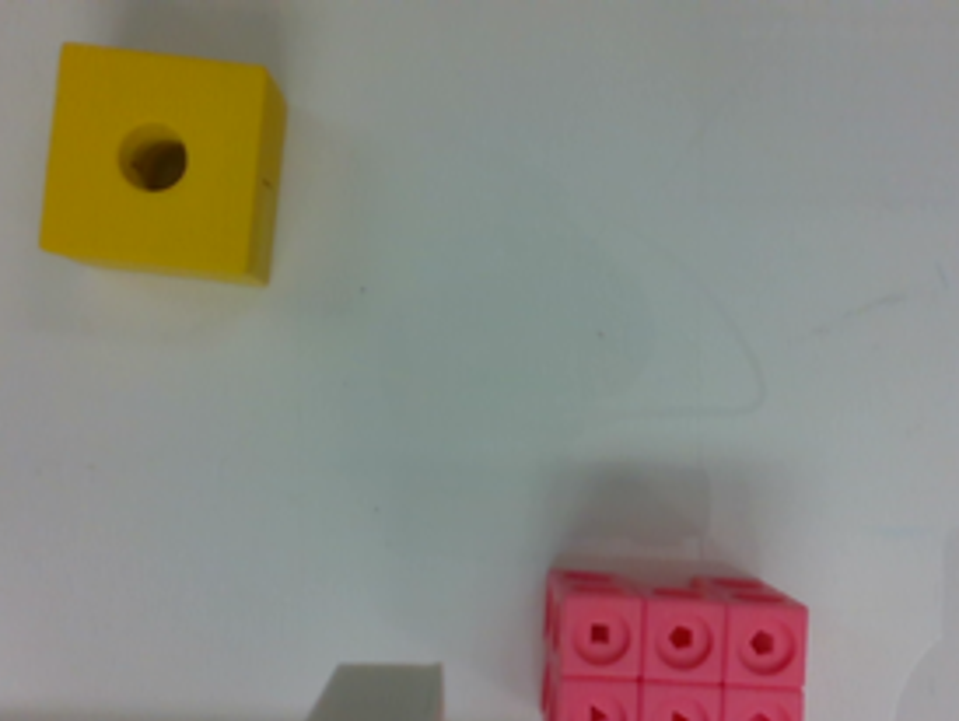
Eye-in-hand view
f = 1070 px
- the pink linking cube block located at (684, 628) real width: 18 mm
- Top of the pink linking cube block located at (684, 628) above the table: 39 mm
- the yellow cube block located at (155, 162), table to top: 29 mm
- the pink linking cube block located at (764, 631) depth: 257 mm
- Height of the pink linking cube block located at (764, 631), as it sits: 40 mm
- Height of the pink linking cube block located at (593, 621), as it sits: 39 mm
